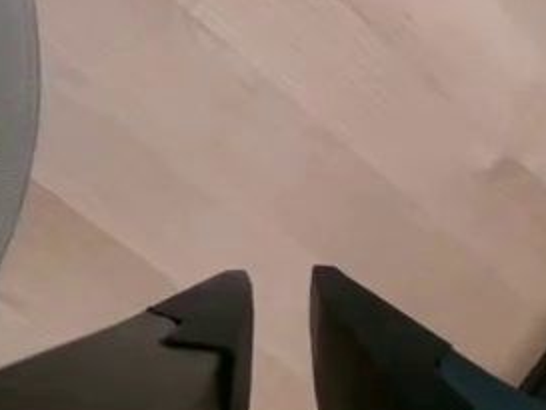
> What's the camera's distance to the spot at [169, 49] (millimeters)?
271
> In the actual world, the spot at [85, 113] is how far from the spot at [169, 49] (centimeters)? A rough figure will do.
4
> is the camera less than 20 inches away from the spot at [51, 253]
yes
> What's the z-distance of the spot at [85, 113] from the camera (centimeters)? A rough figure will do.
26
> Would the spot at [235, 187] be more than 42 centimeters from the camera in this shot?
no
